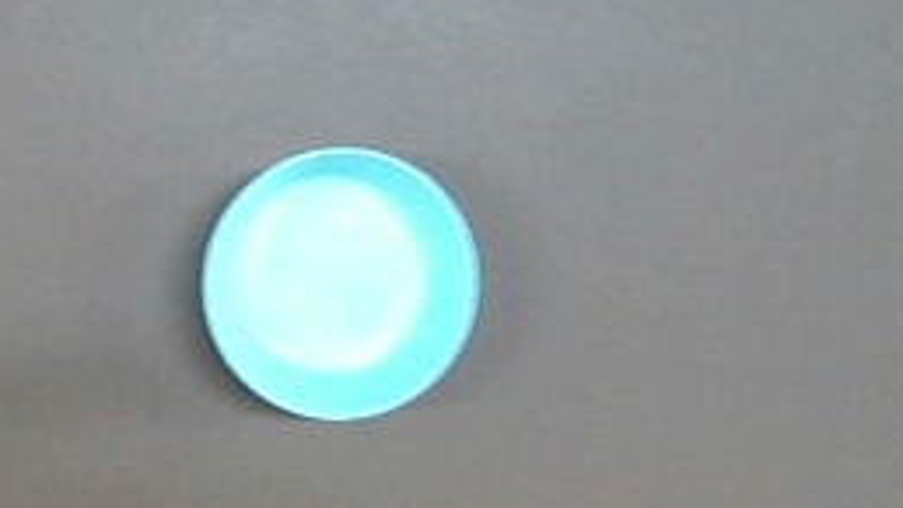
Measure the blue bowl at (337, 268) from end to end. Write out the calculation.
Physical size ≈ 12.3 cm
Opposite edges: (204, 283), (477, 283)
Size in pixels = 477 − 204 = 273 px
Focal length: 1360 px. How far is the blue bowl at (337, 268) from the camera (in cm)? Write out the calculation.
Depth = focal length × physical size ÷ size in pixels = 1360 × 12.3 ÷ 273 = 61.3 cm
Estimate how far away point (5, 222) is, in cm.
62.4
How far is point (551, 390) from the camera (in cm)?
65.2
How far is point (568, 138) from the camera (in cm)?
63.3
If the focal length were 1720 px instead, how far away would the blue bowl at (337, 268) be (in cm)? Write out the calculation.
Depth = focal length × physical size ÷ size in pixels = 1720 × 12.3 ÷ 273 = 77.5 cm
